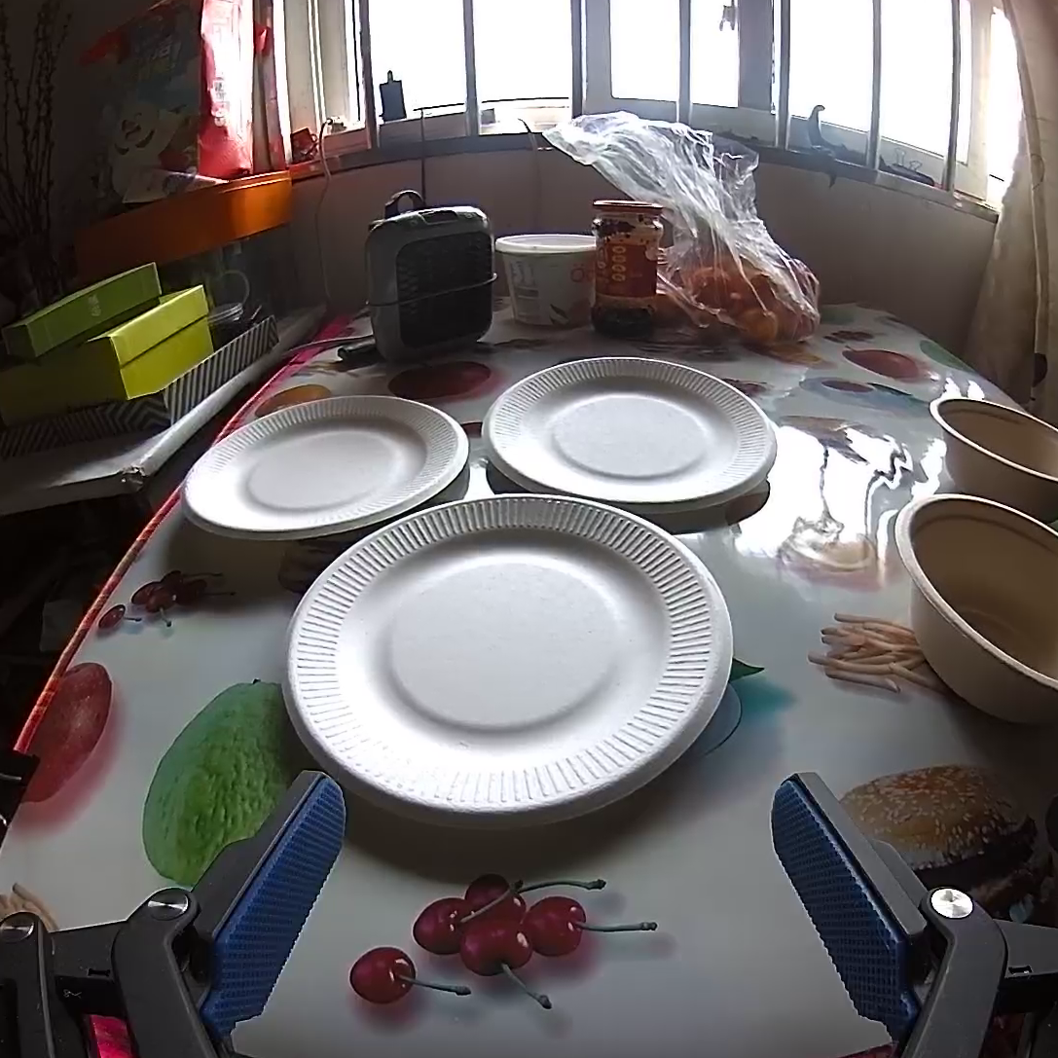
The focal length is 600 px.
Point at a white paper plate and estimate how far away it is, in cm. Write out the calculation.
Location: (505, 660)
Opposite edges: (286, 675), (731, 644)
Size in pixels = √((731 - 286)² + (675 - 644)²) = 446 px
Actual size ≈ 16.7 cm
Distance = focal length · actual size / size in pixels = 600 · 16.7 / 446 = 22.5 cm
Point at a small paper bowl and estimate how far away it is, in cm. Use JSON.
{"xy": [1030, 634], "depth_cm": 22.5}
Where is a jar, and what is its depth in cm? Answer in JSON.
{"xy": [630, 230], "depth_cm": 45.1}
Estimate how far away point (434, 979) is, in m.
0.143
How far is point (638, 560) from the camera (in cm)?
26.2
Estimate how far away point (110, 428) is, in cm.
44.6
